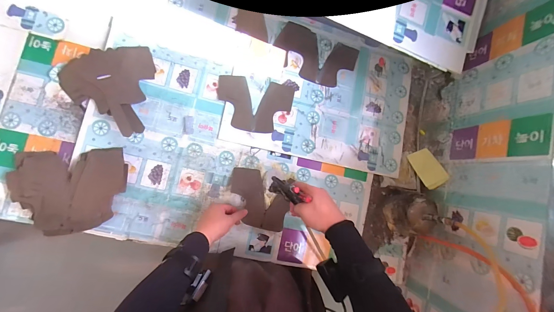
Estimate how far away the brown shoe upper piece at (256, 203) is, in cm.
65.0
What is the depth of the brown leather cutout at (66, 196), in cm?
56.3
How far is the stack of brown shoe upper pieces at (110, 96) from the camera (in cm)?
58.4
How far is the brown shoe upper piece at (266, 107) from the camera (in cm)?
66.2
